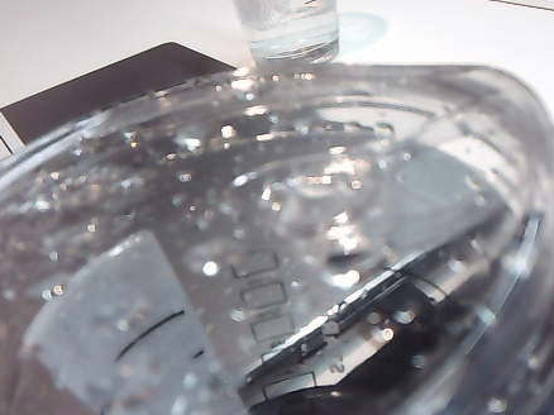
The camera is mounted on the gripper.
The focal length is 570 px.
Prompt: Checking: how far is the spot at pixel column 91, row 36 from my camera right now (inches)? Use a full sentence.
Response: Seen from the camera, the spot at pixel column 91, row 36 lies at a depth of 23.6 inches.

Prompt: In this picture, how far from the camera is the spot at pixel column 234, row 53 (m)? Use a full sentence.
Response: The distance between the lens and the spot at pixel column 234, row 53 is 0.466 metres.

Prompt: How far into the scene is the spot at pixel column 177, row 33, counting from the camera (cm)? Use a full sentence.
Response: Along the camera's viewing axis, the spot at pixel column 177, row 33 is 54.6 centimetres out.

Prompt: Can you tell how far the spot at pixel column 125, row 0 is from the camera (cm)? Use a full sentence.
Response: The range from the camera to the spot at pixel column 125, row 0 is 69.7 centimetres.

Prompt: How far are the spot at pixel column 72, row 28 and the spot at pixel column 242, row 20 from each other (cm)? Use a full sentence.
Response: The actual distance between the spot at pixel column 72, row 28 and the spot at pixel column 242, row 20 is close to 30.8 centimetres.

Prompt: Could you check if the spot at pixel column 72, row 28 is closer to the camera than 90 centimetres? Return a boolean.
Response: True

